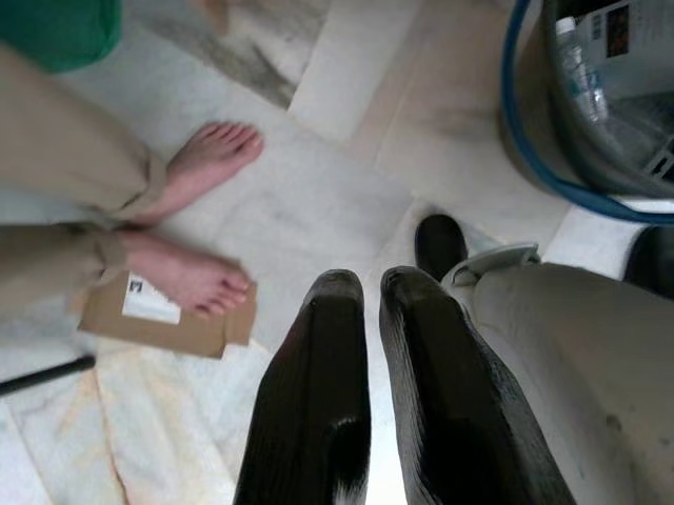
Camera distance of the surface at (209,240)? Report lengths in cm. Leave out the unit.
66.8
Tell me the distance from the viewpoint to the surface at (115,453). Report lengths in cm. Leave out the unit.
71.6
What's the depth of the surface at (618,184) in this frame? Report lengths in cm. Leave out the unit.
36.3
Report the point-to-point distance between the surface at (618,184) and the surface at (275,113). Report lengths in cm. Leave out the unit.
46.5
